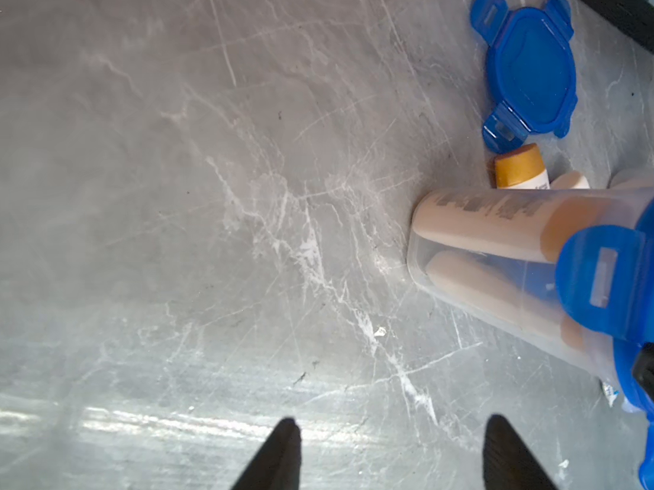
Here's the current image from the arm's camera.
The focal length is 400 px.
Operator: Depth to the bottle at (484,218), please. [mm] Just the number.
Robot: 189
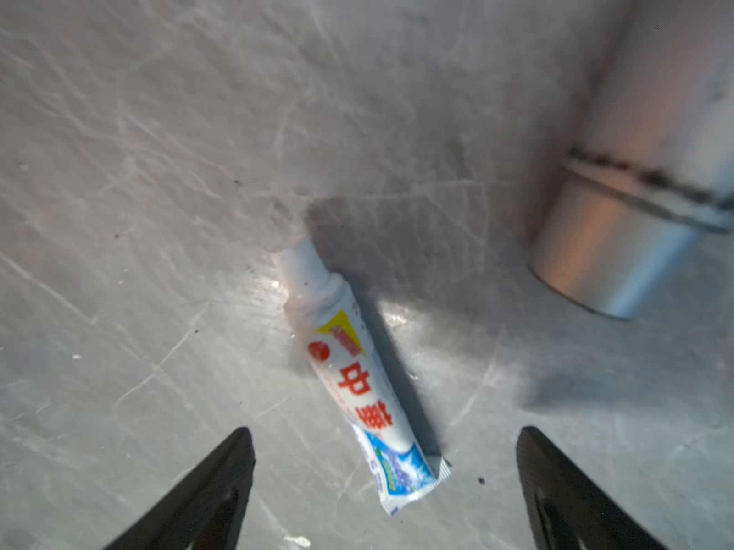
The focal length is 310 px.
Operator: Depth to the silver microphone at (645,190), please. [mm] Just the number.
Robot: 49
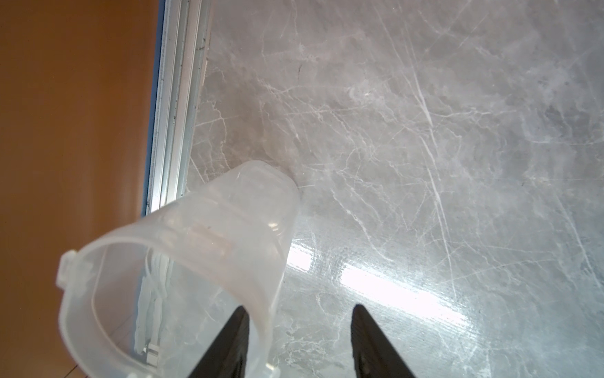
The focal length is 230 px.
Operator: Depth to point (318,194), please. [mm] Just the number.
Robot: 206
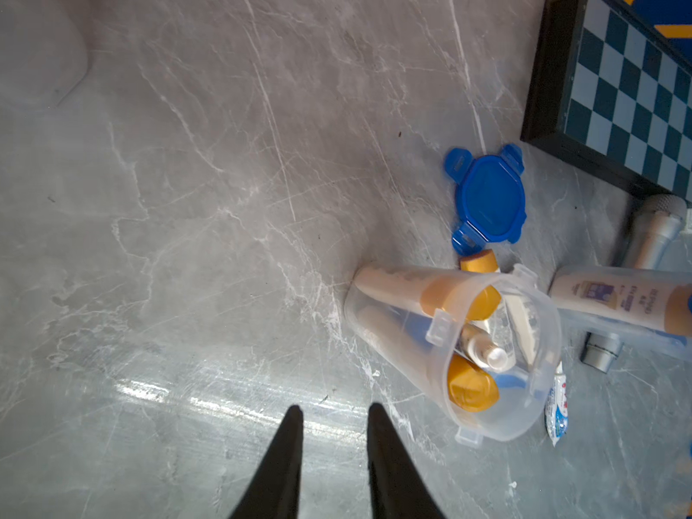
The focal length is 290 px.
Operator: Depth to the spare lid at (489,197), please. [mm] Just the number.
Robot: 308
